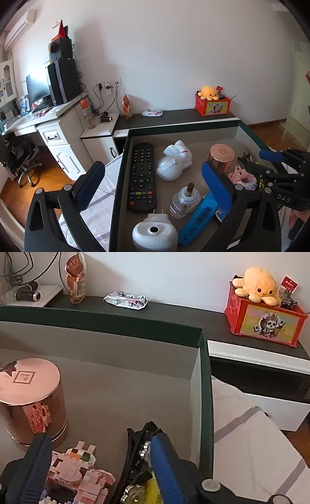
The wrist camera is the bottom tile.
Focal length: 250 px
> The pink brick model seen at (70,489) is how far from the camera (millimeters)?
I'd estimate 123 millimeters.
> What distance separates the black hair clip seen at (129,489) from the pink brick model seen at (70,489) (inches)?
That's roughly 1.3 inches.
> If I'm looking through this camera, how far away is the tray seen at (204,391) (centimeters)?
Roughly 16.5 centimeters from the viewpoint.
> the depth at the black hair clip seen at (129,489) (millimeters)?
Maybe 129 millimeters.
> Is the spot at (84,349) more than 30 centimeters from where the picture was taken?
no
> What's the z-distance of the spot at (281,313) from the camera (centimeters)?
About 91.6 centimeters.
